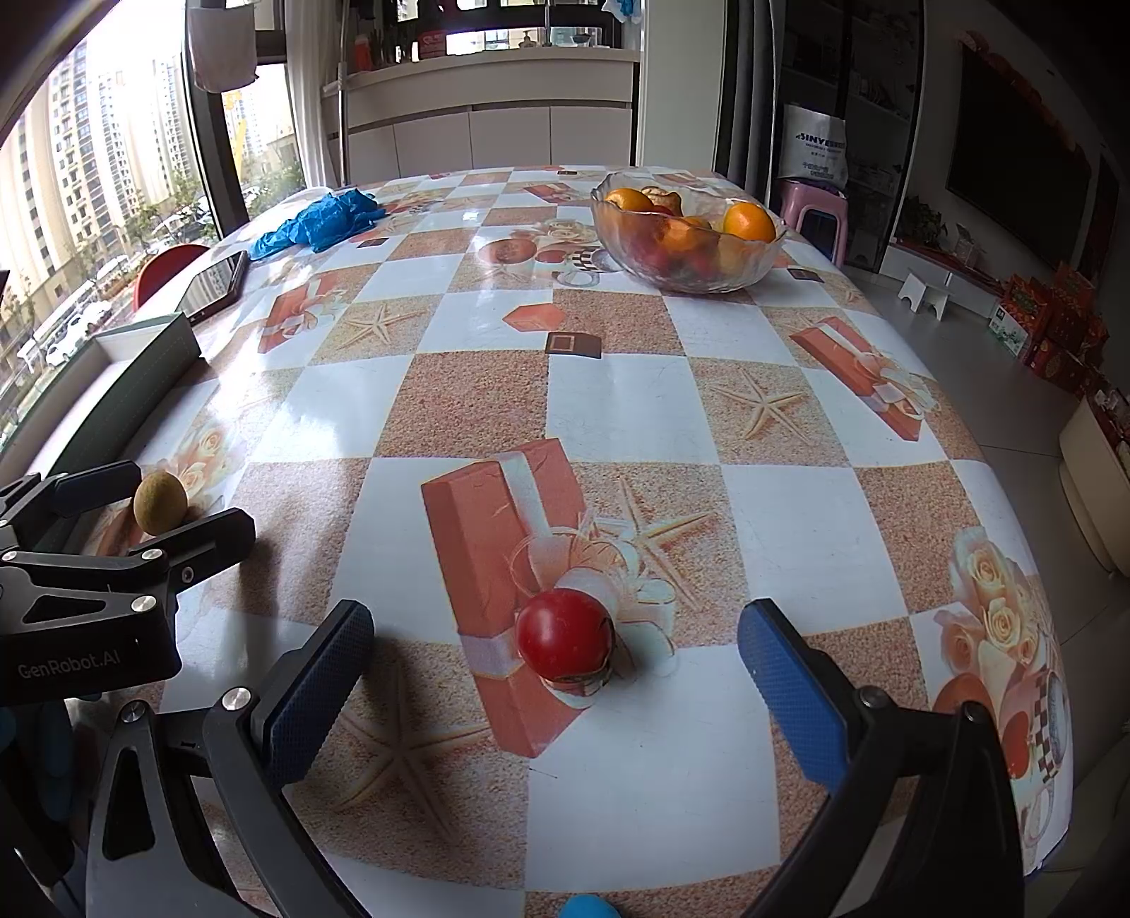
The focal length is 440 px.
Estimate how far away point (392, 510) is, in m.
0.138
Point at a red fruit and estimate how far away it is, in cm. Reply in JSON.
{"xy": [563, 633], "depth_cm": 9.3}
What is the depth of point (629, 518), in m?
0.136
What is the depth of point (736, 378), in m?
0.182
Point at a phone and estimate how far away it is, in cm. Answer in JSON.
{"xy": [217, 284], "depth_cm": 28.8}
